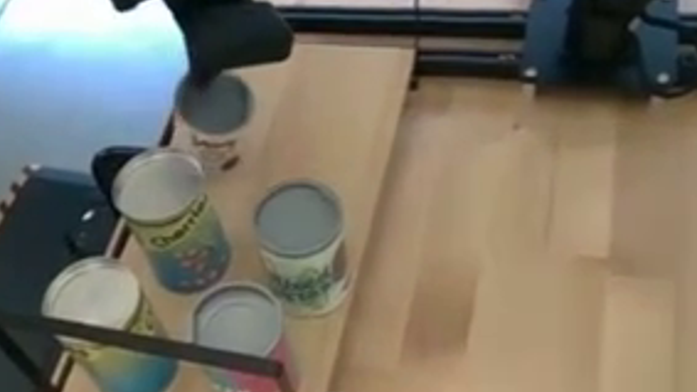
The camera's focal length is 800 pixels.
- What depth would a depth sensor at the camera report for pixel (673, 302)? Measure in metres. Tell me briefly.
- Maybe 0.64 m.
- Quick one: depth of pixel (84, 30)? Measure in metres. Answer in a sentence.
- Its depth is about 2.27 m.
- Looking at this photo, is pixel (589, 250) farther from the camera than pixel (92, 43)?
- No.
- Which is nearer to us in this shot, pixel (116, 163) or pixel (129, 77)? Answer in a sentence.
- Pixel (116, 163) is nearer the lens.
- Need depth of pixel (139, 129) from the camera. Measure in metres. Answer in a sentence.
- I'd estimate 2.01 m.
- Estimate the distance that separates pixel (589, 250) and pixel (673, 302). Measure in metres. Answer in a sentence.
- My estimate is 0.07 m.
